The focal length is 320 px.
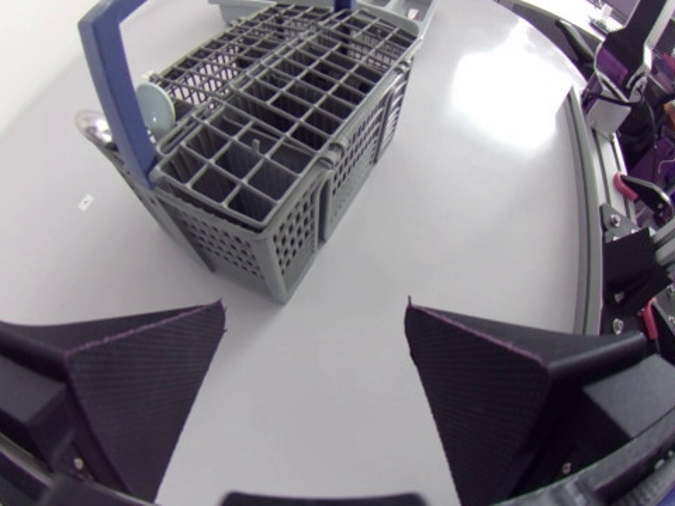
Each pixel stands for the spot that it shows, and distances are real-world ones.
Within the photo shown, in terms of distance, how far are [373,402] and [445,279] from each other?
115 millimetres

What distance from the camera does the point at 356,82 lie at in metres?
0.179

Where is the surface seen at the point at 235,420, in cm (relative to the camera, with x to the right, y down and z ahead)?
(-7.1, 12.2, 19.8)

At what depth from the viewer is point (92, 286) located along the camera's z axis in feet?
0.743

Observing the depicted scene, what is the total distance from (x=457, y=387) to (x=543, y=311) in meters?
0.240

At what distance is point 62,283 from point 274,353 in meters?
0.223

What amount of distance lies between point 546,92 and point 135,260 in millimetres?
627

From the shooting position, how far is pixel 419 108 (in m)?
0.344

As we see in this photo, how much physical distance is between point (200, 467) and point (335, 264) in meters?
0.193

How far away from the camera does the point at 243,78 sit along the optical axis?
157mm

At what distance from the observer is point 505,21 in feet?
1.775

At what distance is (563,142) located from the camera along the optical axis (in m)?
0.352

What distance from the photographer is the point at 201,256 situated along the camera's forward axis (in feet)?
0.683

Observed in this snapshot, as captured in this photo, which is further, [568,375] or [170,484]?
[170,484]

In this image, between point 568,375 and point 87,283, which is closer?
point 568,375

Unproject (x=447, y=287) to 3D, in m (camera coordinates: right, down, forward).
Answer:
(0.091, 0.029, 0.252)

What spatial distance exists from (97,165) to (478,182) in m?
0.426

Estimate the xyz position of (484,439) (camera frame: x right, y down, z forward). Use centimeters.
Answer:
(3.1, 4.0, 5.4)

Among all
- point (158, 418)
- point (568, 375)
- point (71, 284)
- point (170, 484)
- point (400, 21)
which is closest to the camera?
point (568, 375)

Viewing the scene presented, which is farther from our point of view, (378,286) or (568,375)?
(378,286)

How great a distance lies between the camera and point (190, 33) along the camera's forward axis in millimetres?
413

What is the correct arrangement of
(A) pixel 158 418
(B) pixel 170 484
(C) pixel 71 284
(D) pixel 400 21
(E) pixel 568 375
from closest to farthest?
(E) pixel 568 375 → (A) pixel 158 418 → (B) pixel 170 484 → (C) pixel 71 284 → (D) pixel 400 21

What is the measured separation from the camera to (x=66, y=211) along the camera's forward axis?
25.5cm
